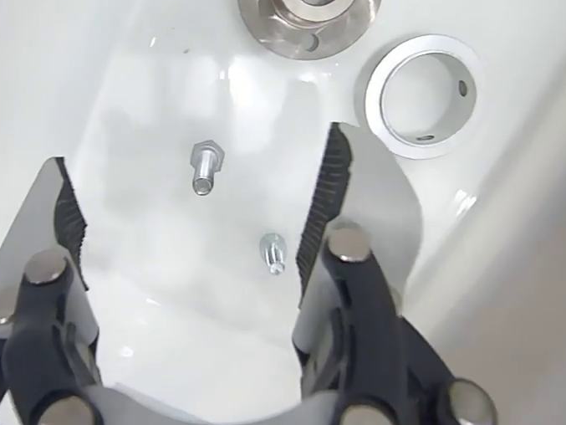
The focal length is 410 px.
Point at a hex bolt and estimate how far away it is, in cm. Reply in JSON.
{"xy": [206, 156], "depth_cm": 17.5}
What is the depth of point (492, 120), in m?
0.172
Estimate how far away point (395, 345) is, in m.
0.070
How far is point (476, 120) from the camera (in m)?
0.162
